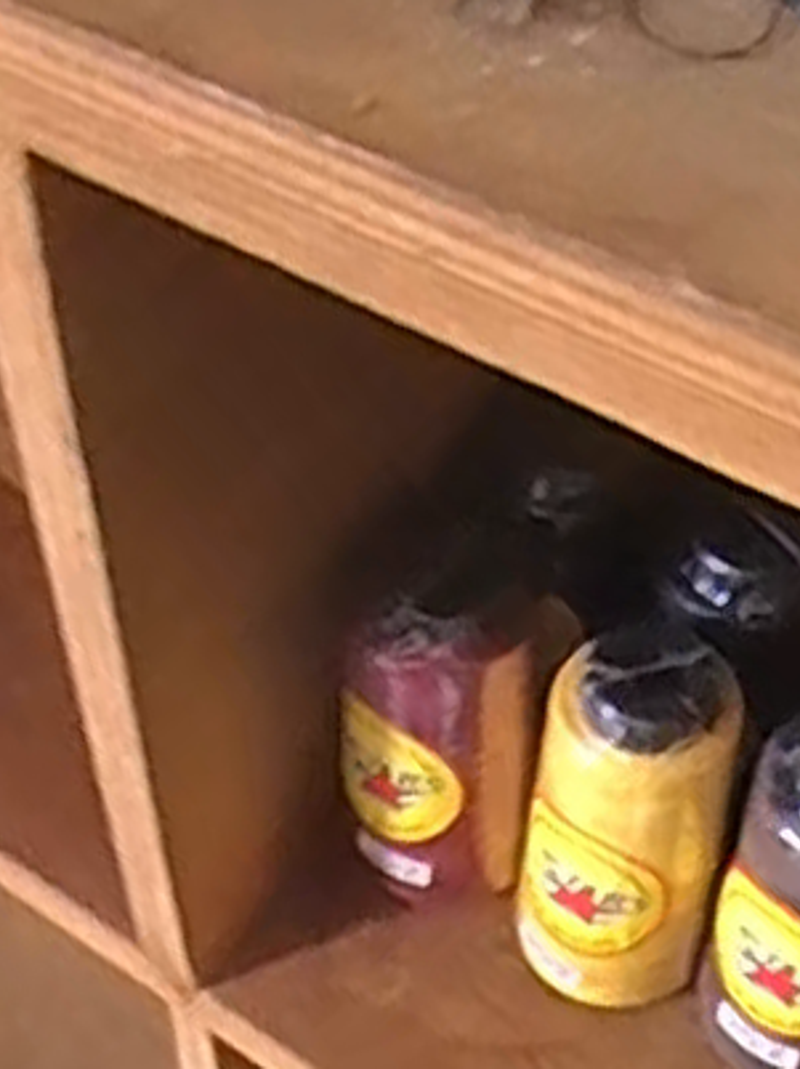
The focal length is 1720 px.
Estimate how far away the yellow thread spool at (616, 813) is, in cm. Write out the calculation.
Endpoints: (660, 623), (599, 1007)
Actual size ≈ 9.3 cm
Apparent size = √((660 − 599)² + (1007 − 623)²) = 389 px
Distance from the camera = focal length × actual size ÷ apparent size = 1720 × 9.3 ÷ 389 = 41.1 cm
